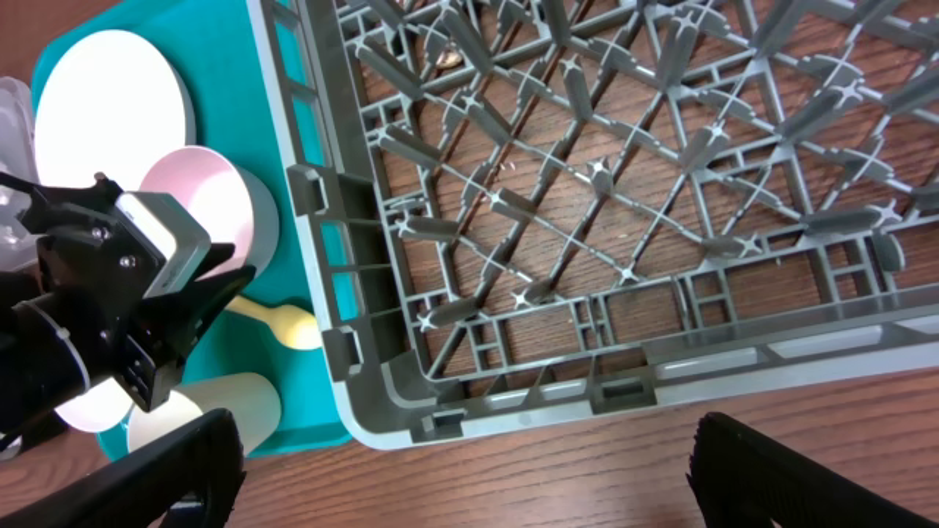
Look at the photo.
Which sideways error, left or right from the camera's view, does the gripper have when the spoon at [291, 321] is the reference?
Right
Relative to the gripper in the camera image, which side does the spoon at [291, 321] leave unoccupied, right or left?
Right
